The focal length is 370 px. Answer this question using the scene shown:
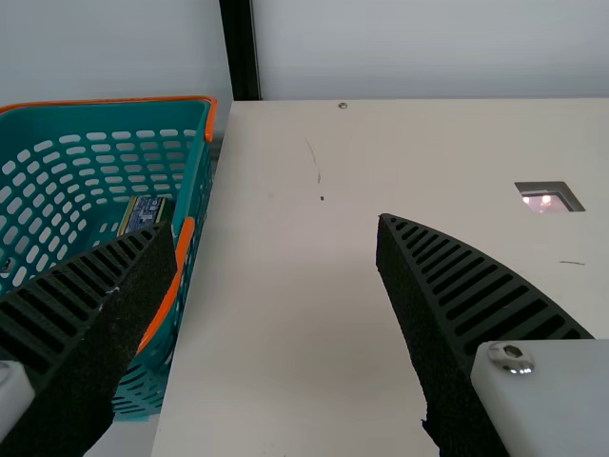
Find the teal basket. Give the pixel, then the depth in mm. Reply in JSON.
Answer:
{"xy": [196, 181], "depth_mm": 375}

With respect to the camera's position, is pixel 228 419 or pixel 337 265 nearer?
pixel 228 419

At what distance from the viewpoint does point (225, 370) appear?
0.296 m

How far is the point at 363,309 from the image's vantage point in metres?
0.334

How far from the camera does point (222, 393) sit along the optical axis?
28.4cm

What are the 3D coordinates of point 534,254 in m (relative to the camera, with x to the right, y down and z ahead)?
(0.235, 0.033, 0.376)

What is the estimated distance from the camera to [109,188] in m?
0.587

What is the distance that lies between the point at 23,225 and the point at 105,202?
0.486 ft

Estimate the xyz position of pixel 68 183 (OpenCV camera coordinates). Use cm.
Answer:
(-35.0, -5.9, 54.6)

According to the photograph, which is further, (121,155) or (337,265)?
(121,155)

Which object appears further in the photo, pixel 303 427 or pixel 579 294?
pixel 579 294

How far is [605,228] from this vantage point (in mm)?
401

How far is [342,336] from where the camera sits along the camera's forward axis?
316mm

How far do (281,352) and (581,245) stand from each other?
330mm

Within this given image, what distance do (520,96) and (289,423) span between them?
2.142ft

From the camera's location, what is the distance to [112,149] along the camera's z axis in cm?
54.4

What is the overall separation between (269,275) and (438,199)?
0.218 m

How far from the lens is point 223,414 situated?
27.3 cm
